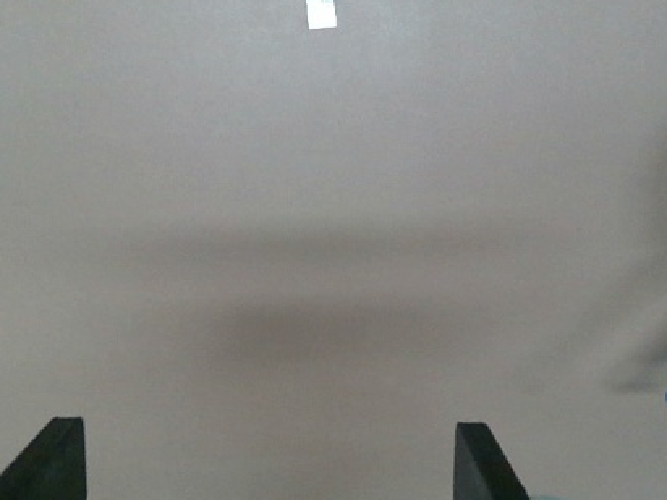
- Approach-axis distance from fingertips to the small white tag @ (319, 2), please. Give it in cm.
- 40 centimetres or so.
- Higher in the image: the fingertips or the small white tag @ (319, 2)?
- The small white tag @ (319, 2) is higher in the image.
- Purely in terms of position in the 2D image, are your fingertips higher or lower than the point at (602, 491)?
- The fingertips are higher in the 2D image.
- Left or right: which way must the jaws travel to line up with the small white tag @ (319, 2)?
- My answer: right.
